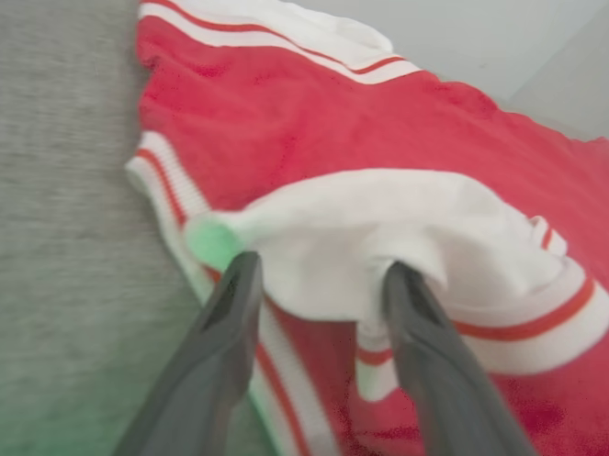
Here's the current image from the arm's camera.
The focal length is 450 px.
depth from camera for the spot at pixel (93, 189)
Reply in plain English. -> The depth is 11.5 cm.
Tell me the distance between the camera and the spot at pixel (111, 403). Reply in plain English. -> Maybe 9.0 cm.
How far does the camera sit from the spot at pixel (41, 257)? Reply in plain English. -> Around 9.9 cm.
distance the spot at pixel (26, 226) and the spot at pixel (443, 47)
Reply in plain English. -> About 49.2 cm, straight-line.
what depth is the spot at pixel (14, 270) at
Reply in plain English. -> It's about 9.5 cm away.
